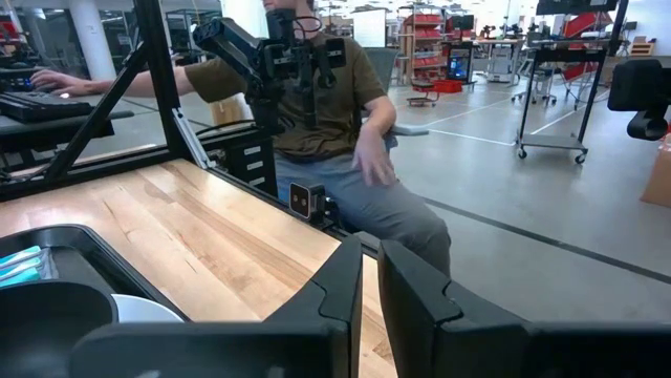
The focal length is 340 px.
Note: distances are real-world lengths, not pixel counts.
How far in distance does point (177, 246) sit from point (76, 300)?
20.6 cm

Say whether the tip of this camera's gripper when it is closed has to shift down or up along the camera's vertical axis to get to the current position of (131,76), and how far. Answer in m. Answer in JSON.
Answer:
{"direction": "up", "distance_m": 0.246}

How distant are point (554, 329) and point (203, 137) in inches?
33.72

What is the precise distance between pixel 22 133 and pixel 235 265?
75.9 cm

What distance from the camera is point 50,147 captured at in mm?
832

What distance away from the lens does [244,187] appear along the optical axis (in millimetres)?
604

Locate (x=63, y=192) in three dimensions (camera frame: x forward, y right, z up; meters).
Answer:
(0.590, -0.483, -0.001)

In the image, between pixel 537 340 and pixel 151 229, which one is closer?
pixel 537 340

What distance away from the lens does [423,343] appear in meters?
0.065

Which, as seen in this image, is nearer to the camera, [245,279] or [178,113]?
[245,279]

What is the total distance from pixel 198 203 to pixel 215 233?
10.9cm

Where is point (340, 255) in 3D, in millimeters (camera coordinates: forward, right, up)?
(91, 1, -17)

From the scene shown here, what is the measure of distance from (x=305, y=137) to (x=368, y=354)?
2.426 ft

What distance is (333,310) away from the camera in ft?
0.202

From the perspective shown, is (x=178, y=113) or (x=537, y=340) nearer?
(x=537, y=340)

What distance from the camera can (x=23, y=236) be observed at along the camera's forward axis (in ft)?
1.377

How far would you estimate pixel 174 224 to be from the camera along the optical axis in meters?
0.490

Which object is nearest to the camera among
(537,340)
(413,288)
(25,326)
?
(537,340)

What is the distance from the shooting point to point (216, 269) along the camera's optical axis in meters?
0.394

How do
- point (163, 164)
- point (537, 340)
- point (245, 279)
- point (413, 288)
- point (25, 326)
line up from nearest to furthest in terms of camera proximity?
point (537, 340) → point (413, 288) → point (25, 326) → point (245, 279) → point (163, 164)

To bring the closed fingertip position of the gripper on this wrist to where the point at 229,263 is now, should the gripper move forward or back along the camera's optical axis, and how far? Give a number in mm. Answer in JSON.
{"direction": "forward", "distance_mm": 295}

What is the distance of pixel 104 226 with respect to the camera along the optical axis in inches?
19.09

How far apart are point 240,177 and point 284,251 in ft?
1.499

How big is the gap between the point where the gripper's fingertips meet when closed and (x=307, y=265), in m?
0.302

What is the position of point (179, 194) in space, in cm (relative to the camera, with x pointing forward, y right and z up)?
(57.8, -27.1, -0.5)

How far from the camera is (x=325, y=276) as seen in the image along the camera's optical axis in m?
0.076

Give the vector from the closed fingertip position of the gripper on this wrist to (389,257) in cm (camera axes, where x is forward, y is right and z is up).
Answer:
(-2.1, 0.3, 0.2)
